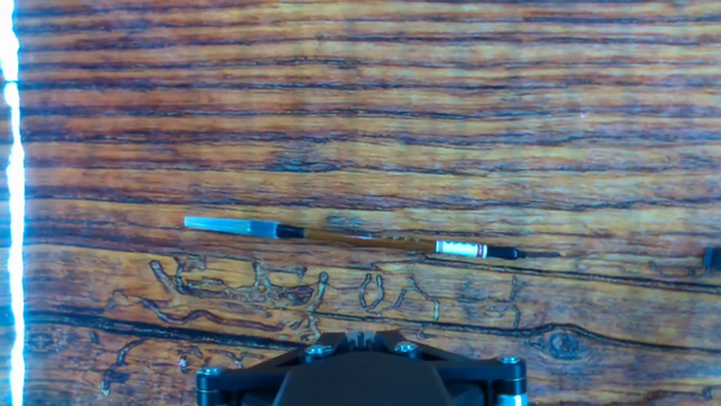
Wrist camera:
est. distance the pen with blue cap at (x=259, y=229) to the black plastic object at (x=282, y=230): 0.017 metres
